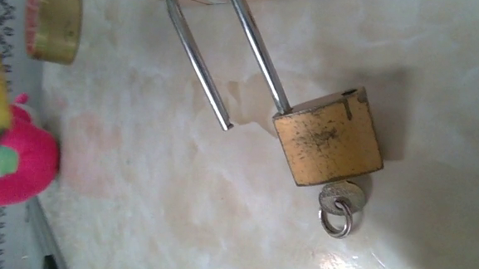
[request] Does the brass padlock lie within pixel columns width / 2 to width?
[reply] yes
[request] Turning the picture 90 degrees clockwise into portrait, which half would hold the brass padlock, the bottom or top?
[reply] bottom
